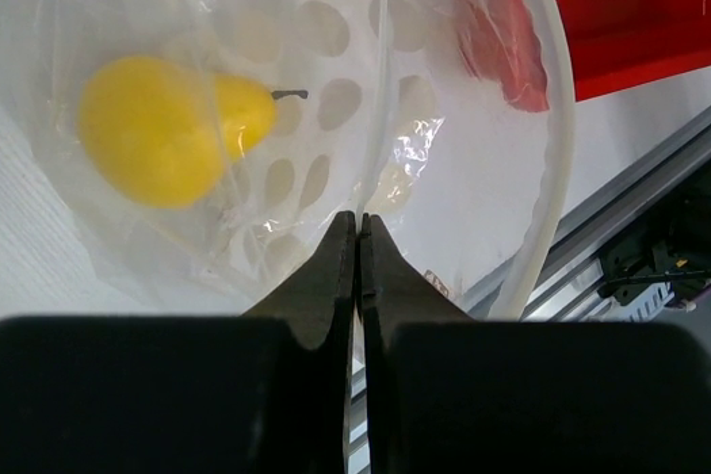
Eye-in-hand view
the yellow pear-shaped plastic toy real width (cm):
9.0
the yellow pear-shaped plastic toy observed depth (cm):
28.3
